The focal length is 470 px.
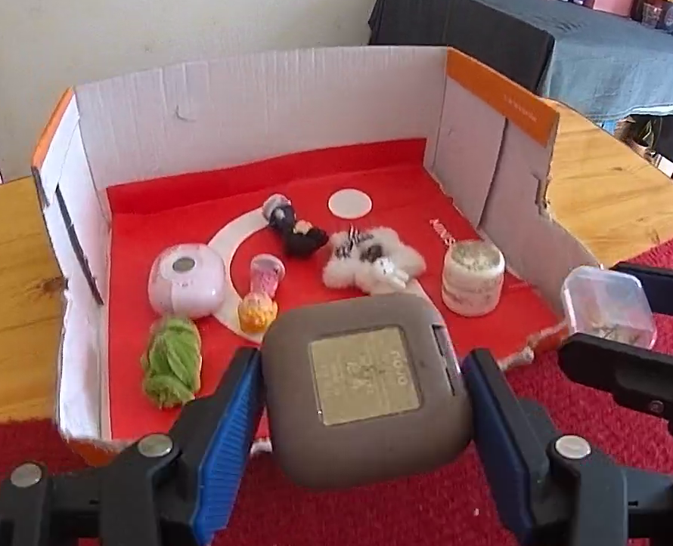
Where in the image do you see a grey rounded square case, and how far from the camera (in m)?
(367, 389), 0.104 m

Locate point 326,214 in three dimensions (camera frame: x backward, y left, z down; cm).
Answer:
(-33.5, 0.8, -4.2)

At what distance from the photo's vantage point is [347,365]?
0.11 meters

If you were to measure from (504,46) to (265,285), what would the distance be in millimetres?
806

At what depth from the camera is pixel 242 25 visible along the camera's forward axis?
1116 millimetres

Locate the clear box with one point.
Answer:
(609, 306)

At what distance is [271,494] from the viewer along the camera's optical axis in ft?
0.63

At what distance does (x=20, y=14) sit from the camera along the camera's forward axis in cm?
83.1

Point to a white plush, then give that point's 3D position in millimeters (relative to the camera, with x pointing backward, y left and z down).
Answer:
(373,257), at (-284, -22, -9)

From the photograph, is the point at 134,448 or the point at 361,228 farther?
the point at 361,228

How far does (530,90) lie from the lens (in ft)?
2.56

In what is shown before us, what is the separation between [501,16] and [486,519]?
0.91 m

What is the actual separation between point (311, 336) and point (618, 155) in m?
0.50

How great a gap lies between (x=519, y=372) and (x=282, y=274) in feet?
0.49

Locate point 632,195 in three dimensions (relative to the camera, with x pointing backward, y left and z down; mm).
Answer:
(-394, -298, -74)

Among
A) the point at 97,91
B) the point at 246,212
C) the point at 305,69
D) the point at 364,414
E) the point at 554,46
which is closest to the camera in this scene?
the point at 364,414

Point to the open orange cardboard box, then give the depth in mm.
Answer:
(513, 109), 261 mm

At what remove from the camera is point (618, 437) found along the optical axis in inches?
8.21

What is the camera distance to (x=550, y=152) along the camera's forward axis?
24.6cm

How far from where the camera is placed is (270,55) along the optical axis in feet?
0.94

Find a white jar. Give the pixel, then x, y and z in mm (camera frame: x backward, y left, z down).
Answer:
(472, 277), at (-246, -74, 3)

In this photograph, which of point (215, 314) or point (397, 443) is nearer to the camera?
point (397, 443)
